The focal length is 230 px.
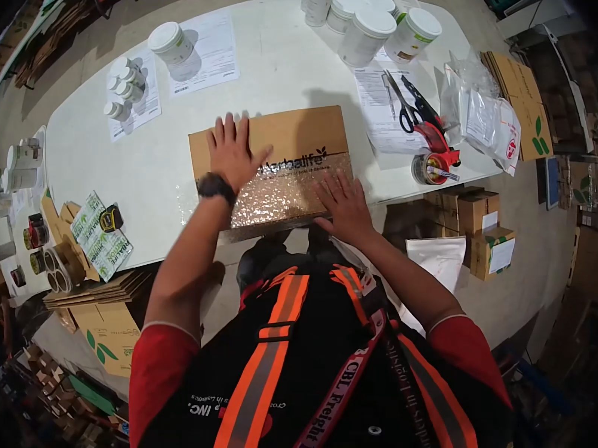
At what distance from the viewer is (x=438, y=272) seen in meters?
0.87

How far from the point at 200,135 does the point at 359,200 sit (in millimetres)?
356

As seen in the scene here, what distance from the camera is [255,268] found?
2.018 ft

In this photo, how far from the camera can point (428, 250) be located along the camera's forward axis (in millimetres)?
892

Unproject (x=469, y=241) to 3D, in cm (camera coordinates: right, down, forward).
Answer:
(88.8, 8.8, 95.5)

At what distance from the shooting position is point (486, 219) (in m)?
0.90

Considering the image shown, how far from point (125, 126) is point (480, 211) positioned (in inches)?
60.40

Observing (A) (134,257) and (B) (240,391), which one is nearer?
(B) (240,391)

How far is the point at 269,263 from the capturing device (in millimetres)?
608

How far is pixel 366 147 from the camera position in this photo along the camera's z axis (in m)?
0.57

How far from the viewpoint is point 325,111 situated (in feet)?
1.44

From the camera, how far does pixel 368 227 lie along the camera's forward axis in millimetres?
436

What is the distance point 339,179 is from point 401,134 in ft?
0.95

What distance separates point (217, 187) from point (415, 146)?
543 mm

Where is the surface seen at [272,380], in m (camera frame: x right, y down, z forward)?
(-0.025, 0.150, 0.181)

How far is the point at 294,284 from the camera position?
333mm

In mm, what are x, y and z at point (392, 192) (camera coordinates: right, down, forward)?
(258, -87, 591)

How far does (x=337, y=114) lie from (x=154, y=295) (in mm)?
473

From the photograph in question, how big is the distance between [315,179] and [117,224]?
60.0 centimetres
